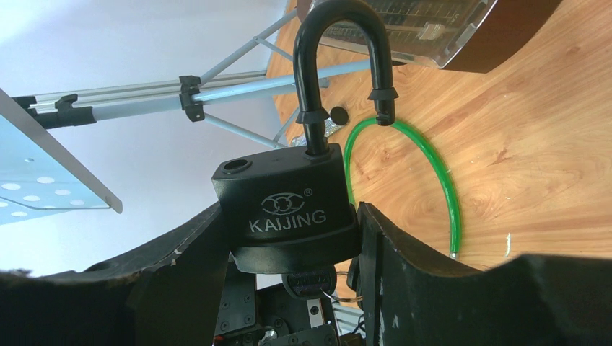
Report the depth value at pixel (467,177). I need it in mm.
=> Approx. 368 mm
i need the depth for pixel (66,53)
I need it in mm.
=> Approx. 707 mm
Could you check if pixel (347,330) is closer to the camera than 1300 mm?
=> Yes
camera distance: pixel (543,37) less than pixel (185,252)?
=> No
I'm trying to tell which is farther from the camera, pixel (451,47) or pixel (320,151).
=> Pixel (451,47)
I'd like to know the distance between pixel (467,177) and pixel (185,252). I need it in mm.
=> Approx. 363 mm
